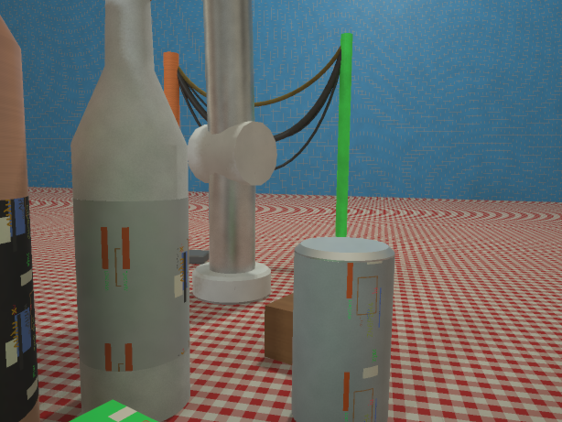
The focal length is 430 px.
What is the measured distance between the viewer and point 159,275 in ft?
0.93

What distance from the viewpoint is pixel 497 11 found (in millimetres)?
2230

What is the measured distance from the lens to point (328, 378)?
265 millimetres

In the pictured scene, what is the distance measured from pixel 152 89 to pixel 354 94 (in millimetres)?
2277

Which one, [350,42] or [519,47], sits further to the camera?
[519,47]

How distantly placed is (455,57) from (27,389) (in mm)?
2493

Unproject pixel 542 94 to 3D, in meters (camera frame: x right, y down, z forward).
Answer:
(1.342, -0.597, 2.222)

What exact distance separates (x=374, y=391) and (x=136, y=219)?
7.22 inches

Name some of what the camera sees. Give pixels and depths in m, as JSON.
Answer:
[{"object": "can", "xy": [341, 334], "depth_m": 0.260}, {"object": "bottle", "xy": [131, 228], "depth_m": 0.270}]

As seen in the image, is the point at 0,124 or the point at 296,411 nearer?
the point at 0,124

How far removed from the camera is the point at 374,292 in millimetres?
261

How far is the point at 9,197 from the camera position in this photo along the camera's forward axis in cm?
21.4

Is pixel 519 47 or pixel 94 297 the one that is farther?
pixel 519 47

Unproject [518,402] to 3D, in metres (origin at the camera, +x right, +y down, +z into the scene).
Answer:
(0.177, 0.143, 0.322)

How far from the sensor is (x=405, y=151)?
7.877ft

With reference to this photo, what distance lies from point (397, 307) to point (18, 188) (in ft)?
1.45

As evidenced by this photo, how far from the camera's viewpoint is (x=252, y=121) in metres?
0.53

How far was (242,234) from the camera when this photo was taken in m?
0.55
